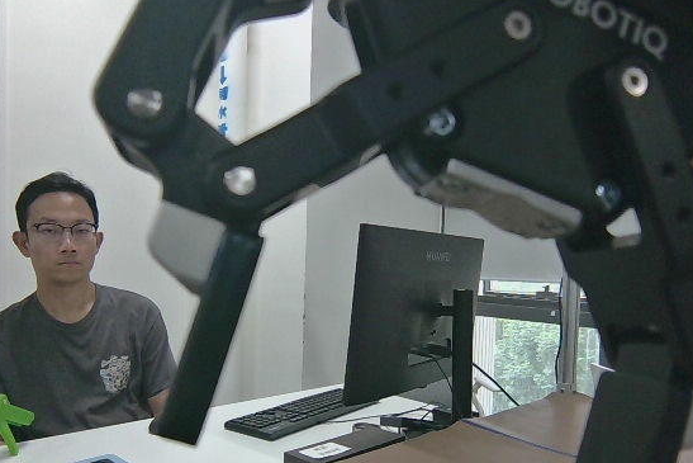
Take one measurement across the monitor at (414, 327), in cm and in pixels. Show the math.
True size ~ 31.6 cm
Edge pixels: (408, 391), (424, 232)
Size in pixels = sqrt((424 - 408)**2 + (391 - 232)**2) = 160 px
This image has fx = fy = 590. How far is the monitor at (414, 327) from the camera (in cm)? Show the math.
Distance = focal length * true size / size in pixels = 590 * 31.6 / 160 = 116.5 cm
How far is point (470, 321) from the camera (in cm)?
115.9
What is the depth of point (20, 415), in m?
1.141
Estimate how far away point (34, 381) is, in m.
1.370
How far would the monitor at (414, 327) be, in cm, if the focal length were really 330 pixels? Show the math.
Distance = focal length * true size / size in pixels = 330 * 31.6 / 160 = 65.2 cm
